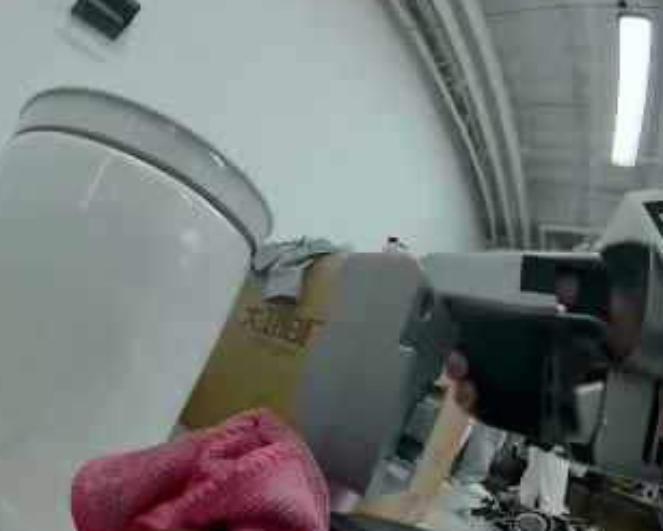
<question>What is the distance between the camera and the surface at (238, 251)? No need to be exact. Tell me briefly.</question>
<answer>It's roughly 33 cm from the lens.</answer>
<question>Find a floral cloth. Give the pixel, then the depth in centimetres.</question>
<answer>I can't find the floral cloth in this picture.</answer>
